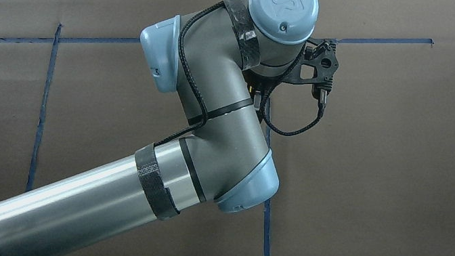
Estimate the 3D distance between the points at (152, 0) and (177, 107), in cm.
23.1
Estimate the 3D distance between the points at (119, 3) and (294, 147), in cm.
44.7
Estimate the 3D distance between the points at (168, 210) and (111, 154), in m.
0.370
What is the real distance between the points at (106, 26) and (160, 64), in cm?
47.7
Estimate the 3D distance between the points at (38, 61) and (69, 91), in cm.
9.2
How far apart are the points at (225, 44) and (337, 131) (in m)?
0.386
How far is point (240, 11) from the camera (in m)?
0.513
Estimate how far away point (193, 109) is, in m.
0.501
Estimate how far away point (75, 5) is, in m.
0.926
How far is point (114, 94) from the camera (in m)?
0.857
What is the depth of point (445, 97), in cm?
86.3
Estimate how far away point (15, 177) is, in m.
0.799
